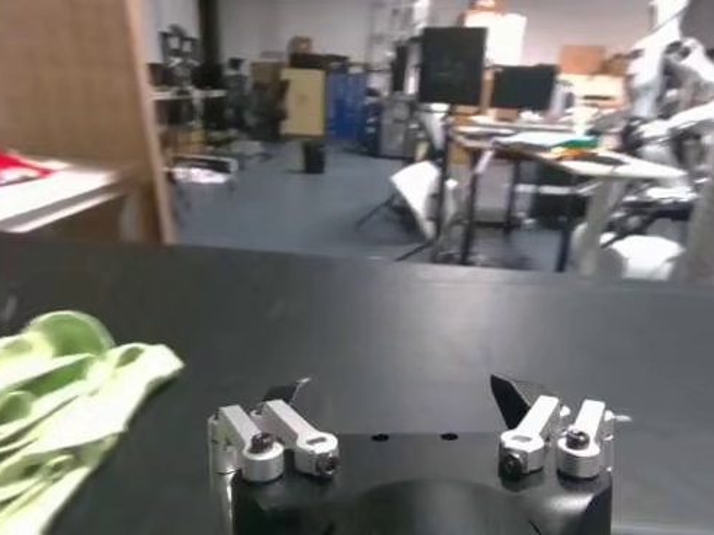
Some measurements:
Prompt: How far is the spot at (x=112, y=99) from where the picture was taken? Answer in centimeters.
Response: 144.8 cm

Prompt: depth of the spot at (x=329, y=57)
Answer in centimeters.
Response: 725.8 cm

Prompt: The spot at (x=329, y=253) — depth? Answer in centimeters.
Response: 298.4 cm

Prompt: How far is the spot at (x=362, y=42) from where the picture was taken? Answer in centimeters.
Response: 724.1 cm

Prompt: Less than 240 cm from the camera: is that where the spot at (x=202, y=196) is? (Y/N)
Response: N

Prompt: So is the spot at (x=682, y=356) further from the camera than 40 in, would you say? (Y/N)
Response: N

